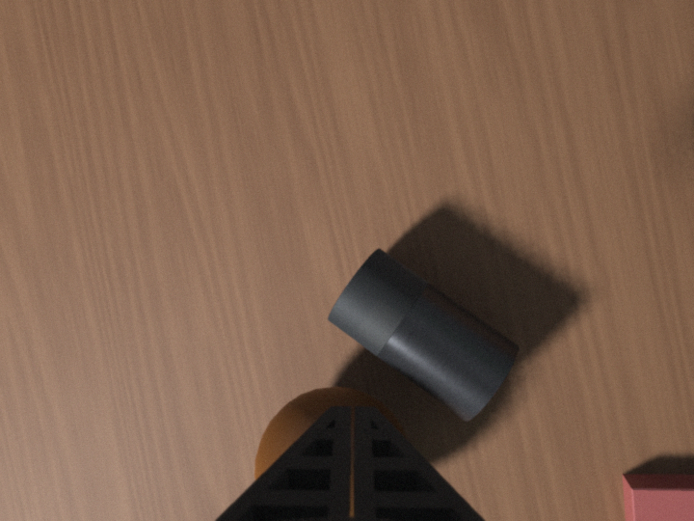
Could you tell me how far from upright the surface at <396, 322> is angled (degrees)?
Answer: 86
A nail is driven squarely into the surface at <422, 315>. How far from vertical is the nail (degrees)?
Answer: 29
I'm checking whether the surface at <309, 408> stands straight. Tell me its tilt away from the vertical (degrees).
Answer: 26
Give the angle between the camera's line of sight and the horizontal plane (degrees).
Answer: 77
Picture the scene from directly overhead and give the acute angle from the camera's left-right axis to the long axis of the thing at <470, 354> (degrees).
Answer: 34
